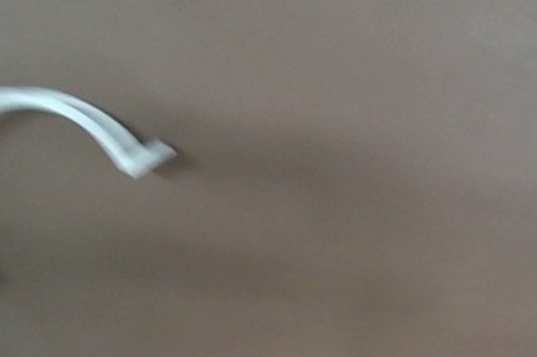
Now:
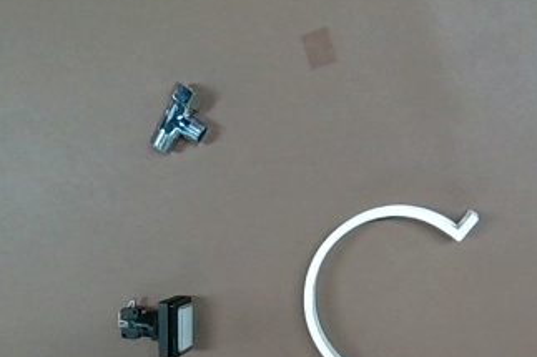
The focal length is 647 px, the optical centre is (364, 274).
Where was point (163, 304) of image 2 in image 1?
out of view
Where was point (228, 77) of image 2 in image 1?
out of view
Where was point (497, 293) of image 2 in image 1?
[171, 253]
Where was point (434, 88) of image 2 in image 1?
out of view
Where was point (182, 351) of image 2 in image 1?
out of view
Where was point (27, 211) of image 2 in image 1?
out of view
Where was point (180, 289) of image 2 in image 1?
out of view
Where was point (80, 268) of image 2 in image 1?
out of view
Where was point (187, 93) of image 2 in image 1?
out of view
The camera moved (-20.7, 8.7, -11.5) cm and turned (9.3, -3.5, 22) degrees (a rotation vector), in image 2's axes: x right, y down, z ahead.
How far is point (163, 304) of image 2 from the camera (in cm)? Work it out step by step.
Match in image 1: out of view, so can't triangulate
Depth by eye ≈ 54.6 cm
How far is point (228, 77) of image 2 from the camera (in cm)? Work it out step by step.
Match in image 1: out of view, so can't triangulate
Depth by eye ≈ 54.2 cm
